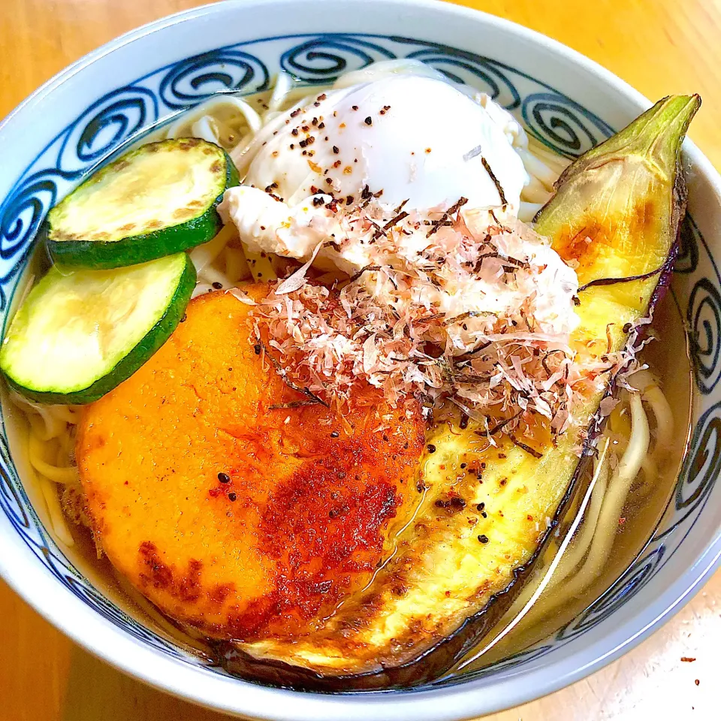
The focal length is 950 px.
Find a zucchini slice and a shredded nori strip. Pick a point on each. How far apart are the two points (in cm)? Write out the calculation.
Zucchini slice: at (142, 206), depth ≈ 21.4 cm
Shredded nori strip: at (622, 279), depth ≈ 21.6 cm
Gap in the image plane ≈ 10.9 cm
Depth gap = 21.6 - 21.4 = 0.2 cm
Distance = √(gap in the image plane² + depth gap²) = √(10.9² + 0.2²) = 10.9 cm
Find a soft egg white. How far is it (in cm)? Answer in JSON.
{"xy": [390, 147], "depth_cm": 22.2}
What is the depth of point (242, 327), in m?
0.209
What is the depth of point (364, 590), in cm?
19.7
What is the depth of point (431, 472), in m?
0.206
